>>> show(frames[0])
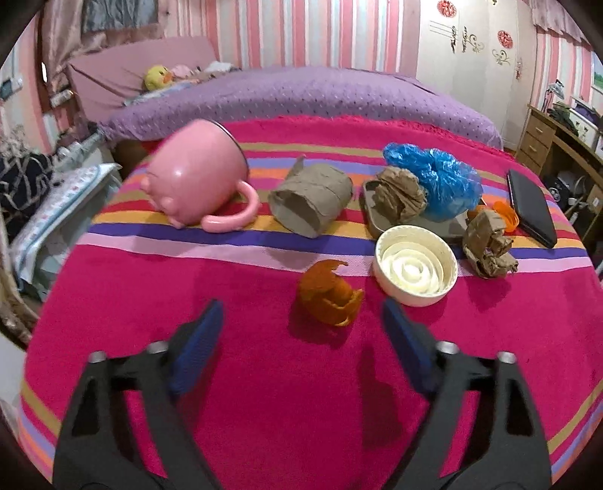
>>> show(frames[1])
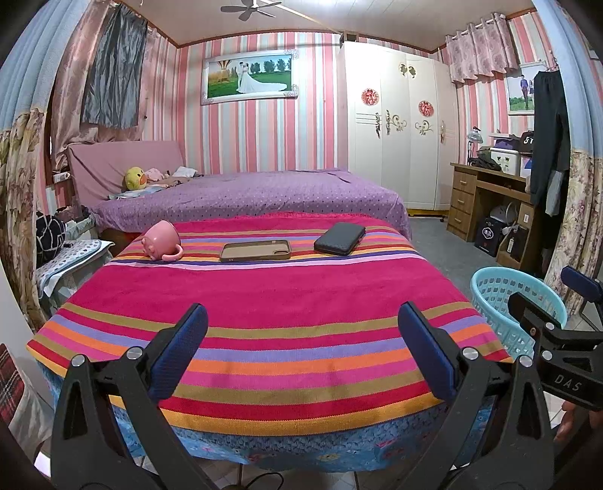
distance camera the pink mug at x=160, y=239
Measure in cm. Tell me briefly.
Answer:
Depth: 42.9 centimetres.
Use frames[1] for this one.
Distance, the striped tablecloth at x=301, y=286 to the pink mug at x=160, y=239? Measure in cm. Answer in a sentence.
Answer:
I'd say 31.4 centimetres.
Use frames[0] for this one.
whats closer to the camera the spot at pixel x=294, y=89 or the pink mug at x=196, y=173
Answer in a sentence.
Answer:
That's the pink mug at x=196, y=173.
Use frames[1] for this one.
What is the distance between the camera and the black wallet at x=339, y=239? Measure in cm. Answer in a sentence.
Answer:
It's roughly 50.7 centimetres from the lens.
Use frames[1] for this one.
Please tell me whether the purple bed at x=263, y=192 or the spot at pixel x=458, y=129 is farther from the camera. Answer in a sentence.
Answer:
The spot at pixel x=458, y=129 is more distant.
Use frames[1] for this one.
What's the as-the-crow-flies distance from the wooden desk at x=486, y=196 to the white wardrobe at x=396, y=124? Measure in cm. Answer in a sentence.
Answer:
They're about 129.3 centimetres apart.
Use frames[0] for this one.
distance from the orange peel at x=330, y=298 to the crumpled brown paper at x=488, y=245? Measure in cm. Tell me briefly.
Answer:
roughly 12.7 centimetres
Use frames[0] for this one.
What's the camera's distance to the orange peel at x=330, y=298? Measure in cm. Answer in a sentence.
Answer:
The depth is 12.0 centimetres.
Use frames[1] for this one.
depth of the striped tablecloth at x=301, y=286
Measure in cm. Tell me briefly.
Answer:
36.4 centimetres, roughly.
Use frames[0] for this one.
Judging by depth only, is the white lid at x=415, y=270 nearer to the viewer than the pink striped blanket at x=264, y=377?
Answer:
No.
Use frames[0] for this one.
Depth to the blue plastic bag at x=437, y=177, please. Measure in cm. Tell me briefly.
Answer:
Roughly 16.4 centimetres.
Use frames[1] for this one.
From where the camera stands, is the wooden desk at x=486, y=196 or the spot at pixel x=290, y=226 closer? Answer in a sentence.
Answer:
The spot at pixel x=290, y=226 is the nearer one.
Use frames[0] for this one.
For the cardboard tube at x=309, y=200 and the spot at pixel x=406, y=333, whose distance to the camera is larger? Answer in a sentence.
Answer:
The cardboard tube at x=309, y=200 is further.
